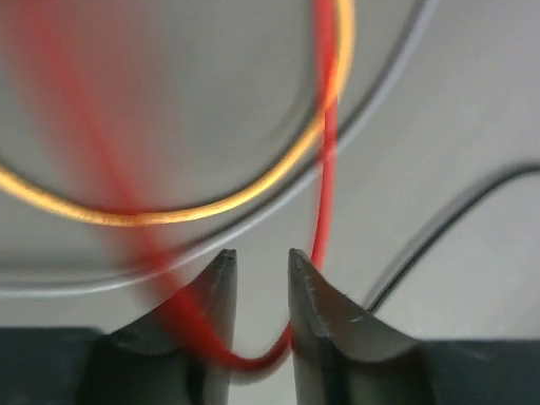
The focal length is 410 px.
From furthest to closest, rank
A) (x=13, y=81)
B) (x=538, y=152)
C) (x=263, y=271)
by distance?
(x=538, y=152) > (x=263, y=271) > (x=13, y=81)

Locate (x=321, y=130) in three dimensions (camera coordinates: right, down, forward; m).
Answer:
(0.029, -0.041, 0.234)

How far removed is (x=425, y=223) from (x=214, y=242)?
0.163 metres

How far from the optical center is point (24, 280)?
20.0 cm

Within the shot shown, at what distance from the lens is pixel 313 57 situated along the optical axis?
0.213 meters

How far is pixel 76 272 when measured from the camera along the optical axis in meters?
0.210

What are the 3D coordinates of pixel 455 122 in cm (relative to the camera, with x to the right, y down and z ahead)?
(12.3, -5.3, 27.6)

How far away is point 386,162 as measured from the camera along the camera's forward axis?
0.265 m

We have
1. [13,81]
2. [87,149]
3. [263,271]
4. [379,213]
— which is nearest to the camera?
[13,81]

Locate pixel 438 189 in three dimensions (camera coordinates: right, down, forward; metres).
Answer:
(0.120, -0.009, 0.297)

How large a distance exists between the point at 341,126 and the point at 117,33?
12.8 cm

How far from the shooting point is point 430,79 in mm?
252

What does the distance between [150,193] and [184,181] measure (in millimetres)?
18

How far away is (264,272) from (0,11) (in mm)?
189

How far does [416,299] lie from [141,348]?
1.050 feet

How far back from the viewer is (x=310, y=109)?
22.5cm

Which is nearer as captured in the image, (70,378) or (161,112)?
(70,378)

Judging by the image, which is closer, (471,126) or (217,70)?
(217,70)

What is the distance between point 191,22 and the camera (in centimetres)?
18.1

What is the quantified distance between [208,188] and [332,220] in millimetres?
90

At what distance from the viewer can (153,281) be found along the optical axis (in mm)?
232

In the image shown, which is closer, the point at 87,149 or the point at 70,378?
the point at 70,378

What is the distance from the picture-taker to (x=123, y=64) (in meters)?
0.177
